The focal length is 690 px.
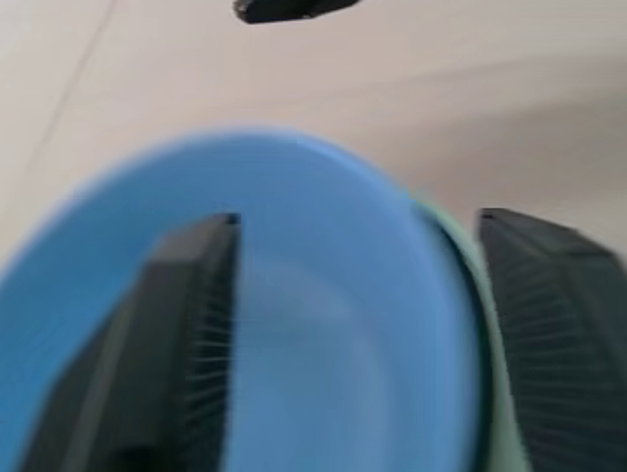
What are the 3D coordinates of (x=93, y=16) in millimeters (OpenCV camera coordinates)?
(-177, -176, 538)

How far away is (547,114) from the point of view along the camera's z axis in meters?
0.323

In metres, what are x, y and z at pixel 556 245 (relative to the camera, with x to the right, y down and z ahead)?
(0.029, 0.001, 0.083)

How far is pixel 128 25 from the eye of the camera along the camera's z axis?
20.10 inches

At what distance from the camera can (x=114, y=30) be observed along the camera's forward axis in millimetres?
510

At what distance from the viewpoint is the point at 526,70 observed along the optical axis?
0.345 meters

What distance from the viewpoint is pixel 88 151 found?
0.409 metres

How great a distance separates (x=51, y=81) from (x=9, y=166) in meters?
0.091

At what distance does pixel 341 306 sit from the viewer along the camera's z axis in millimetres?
204

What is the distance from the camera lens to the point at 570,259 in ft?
0.260

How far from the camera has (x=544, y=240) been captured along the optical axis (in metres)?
0.086

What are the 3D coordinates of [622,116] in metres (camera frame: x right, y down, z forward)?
(0.139, -0.054, 0.309)

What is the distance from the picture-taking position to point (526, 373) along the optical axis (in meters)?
0.086
